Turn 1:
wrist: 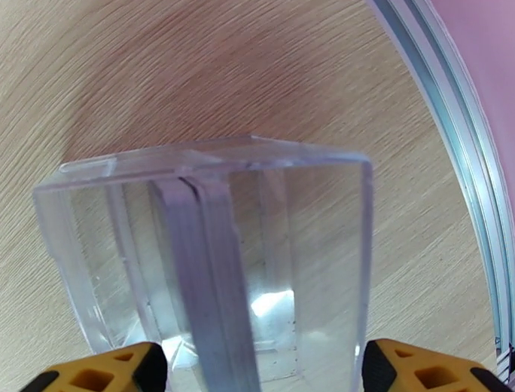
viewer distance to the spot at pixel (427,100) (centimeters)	14.4
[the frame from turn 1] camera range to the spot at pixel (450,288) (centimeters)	15.2
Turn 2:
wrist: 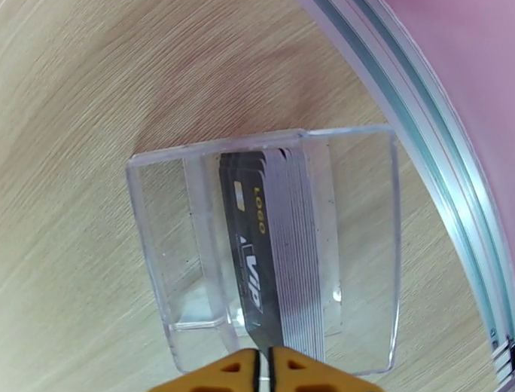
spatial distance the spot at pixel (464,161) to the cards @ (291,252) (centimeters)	19.2
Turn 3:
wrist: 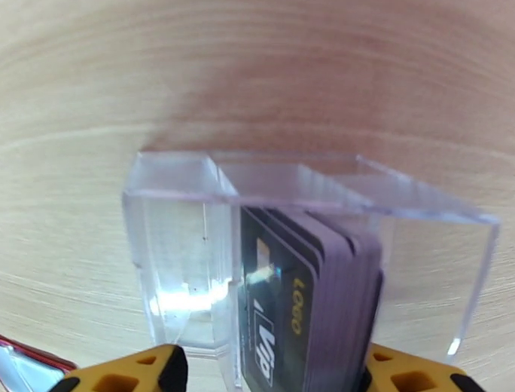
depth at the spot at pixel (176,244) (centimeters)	13.7
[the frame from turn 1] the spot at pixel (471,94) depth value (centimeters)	17.4
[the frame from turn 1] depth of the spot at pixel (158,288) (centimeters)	14.0
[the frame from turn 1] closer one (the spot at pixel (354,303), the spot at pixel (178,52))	spot at pixel (178,52)
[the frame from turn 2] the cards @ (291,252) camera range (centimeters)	10.2
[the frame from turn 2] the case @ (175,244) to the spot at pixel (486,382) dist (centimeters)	30.4
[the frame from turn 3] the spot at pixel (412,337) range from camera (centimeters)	14.6
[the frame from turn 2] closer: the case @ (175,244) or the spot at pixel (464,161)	case @ (175,244)
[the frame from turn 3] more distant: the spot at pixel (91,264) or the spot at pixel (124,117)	spot at pixel (91,264)
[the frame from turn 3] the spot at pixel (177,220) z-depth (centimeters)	13.4
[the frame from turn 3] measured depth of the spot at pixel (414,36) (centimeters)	10.4
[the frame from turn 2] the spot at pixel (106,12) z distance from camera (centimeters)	14.8
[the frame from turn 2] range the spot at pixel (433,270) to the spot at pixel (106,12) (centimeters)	25.7
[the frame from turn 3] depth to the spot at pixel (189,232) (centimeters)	13.5
